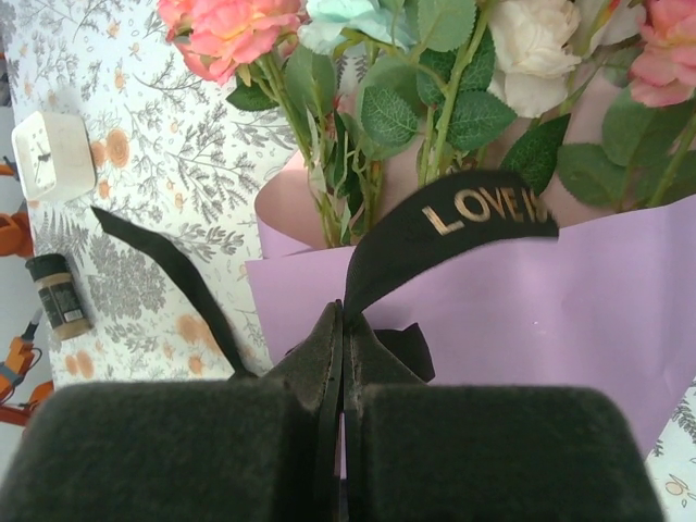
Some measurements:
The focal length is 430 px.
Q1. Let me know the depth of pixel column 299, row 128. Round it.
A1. 0.28 m

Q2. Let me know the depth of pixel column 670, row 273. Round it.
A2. 0.18 m

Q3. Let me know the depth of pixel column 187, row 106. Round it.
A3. 0.38 m

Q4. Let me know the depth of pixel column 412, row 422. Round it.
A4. 0.03 m

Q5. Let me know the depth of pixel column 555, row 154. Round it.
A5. 0.23 m

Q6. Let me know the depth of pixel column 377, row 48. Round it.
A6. 0.24 m

